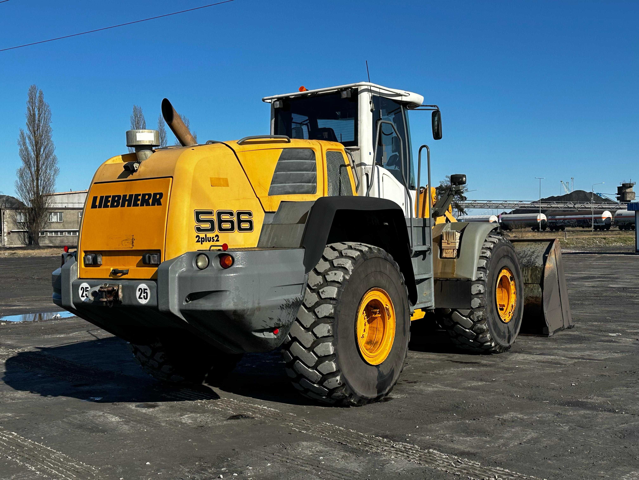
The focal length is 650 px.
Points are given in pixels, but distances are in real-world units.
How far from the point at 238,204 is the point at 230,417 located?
5.55 feet

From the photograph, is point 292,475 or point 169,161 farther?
point 169,161

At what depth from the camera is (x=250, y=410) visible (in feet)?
17.8

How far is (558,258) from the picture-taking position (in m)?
9.39

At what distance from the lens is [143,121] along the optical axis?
146ft

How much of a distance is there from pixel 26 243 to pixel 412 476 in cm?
6665

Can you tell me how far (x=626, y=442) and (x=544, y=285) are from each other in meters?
4.68

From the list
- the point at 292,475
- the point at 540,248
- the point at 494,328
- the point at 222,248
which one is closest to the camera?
the point at 292,475

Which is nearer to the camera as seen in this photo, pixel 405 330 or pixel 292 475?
pixel 292 475

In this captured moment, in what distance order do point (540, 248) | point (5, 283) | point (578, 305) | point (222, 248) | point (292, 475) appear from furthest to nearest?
point (5, 283)
point (578, 305)
point (540, 248)
point (222, 248)
point (292, 475)

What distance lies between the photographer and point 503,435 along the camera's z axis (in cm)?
461

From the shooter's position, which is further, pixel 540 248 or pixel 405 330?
pixel 540 248

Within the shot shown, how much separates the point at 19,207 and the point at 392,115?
59825 mm

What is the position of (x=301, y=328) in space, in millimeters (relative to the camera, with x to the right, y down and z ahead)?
(-143, 680, 5062)

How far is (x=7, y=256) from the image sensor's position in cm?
4428

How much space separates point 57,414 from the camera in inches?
214

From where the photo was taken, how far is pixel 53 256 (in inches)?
1667

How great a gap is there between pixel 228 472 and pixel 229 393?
2.14m

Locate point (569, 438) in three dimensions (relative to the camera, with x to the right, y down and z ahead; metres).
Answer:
(1.74, 1.37, 4.54)

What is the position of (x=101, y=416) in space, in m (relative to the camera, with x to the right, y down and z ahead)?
(-1.77, 1.44, 5.33)

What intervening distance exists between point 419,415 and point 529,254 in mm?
4861

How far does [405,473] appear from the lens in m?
3.91

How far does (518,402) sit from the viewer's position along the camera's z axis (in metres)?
5.54
